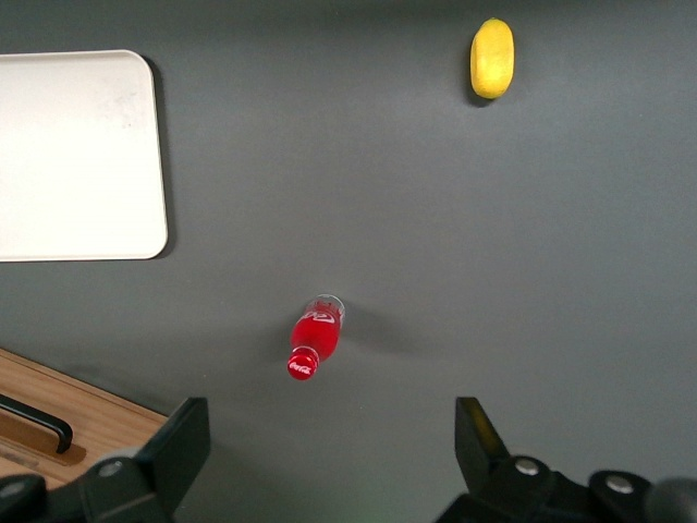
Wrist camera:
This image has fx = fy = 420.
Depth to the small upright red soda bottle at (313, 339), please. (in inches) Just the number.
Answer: 17
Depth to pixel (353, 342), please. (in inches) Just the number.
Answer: 23
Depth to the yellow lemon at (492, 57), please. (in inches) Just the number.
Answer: 19
